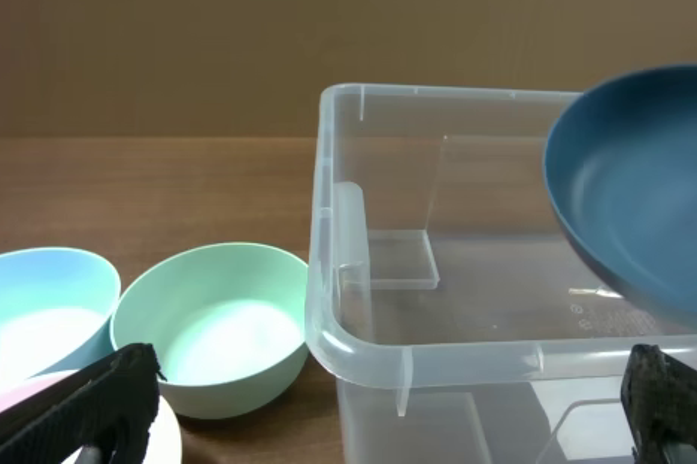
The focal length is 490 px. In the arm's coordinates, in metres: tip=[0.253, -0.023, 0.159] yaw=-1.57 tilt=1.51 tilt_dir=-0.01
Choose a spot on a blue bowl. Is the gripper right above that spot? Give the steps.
Blue bowl: at (12, 314)
Spot straight below the gripper: below the picture
Offset right in the picture: about -0.238 m
Offset up in the picture: about 0.168 m
Picture right, in the arm's axes = (cos(yaw), sin(yaw)) = (cos(-1.57), sin(-1.57)) = (0.001, -1.000)
Picture up, in the arm's axes = (-sin(yaw), cos(yaw)) = (1.000, 0.001)
Move = offset right * picture right + offset up * picture up = -0.238 * (0.001, -1.000) + 0.168 * (1.000, 0.001) = (0.168, 0.238) m
Target = tip + move = (0.253, -0.023) + (0.168, 0.238) = (0.421, 0.215) m
Length of the move = sqrt(0.168^2 + 0.238^2) = 0.291 m
Lined up (within 0.02 m)? 0.291 >= 0.02, so no
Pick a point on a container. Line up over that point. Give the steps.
Container: at (470, 331)
Spot straight below the gripper: below the picture
Offset right in the picture: about 0.067 m
Offset up in the picture: about 0.180 m
Picture right, in the arm's axes = (cos(yaw), sin(yaw)) = (cos(-1.57), sin(-1.57)) = (0.001, -1.000)
Picture up, in the arm's axes = (-sin(yaw), cos(yaw)) = (1.000, 0.001)
Move = offset right * picture right + offset up * picture up = 0.067 * (0.001, -1.000) + 0.180 * (1.000, 0.001) = (0.180, -0.067) m
Target = tip + move = (0.253, -0.023) + (0.180, -0.067) = (0.433, -0.090) m
Length of the move = sqrt(0.180^2 + (-0.067)^2) = 0.192 m
Lined up to begin with (within 0.02 m)? 0.192 >= 0.02, so no
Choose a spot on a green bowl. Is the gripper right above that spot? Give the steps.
Green bowl: at (211, 306)
Spot straight below the gripper: below the picture
Offset right in the picture: about -0.115 m
Offset up in the picture: about 0.188 m
Picture right, in the arm's axes = (cos(yaw), sin(yaw)) = (cos(-1.57), sin(-1.57)) = (0.001, -1.000)
Picture up, in the arm's axes = (-sin(yaw), cos(yaw)) = (1.000, 0.001)
Move = offset right * picture right + offset up * picture up = -0.115 * (0.001, -1.000) + 0.188 * (1.000, 0.001) = (0.188, 0.115) m
Target = tip + move = (0.253, -0.023) + (0.188, 0.115) = (0.441, 0.092) m
Length of the move = sqrt(0.188^2 + 0.115^2) = 0.220 m
Lined up (within 0.02 m)? 0.220 >= 0.02, so no
